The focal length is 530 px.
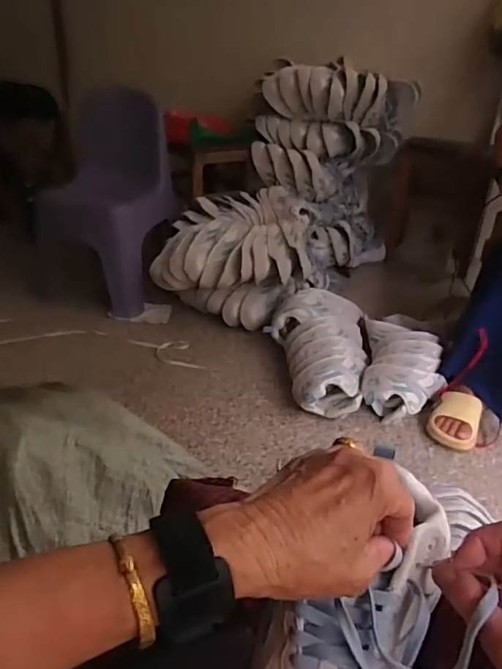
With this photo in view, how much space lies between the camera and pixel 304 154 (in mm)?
1662

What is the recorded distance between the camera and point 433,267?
1845 millimetres

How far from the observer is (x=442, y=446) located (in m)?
1.15

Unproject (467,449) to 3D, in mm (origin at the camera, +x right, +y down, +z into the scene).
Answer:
(460, 243, 1122)

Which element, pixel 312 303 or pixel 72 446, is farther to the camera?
pixel 312 303

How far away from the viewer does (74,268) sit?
163.4 centimetres

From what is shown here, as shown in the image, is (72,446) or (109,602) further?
(72,446)

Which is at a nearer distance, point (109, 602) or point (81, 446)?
point (109, 602)

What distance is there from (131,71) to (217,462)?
2.21 m

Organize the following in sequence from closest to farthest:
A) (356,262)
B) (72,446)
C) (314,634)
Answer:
(314,634), (72,446), (356,262)

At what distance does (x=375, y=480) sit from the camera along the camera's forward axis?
0.29 m

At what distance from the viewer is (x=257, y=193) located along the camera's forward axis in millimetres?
1703

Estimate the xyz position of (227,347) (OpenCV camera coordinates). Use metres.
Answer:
(-0.064, 0.035, 1.460)

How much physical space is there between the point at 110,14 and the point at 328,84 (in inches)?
54.81

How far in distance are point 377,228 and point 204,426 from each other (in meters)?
1.15

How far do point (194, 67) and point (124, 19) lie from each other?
1.270 feet

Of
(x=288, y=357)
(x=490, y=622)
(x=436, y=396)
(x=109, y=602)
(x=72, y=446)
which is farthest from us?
(x=288, y=357)

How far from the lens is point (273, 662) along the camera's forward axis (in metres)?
0.33

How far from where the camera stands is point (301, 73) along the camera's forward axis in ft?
5.21

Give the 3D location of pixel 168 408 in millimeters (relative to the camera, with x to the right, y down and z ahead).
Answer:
(-193, 173, 1239)

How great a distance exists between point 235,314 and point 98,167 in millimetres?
625

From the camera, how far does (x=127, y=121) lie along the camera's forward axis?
1.59m

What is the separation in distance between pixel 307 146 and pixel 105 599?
163.6cm
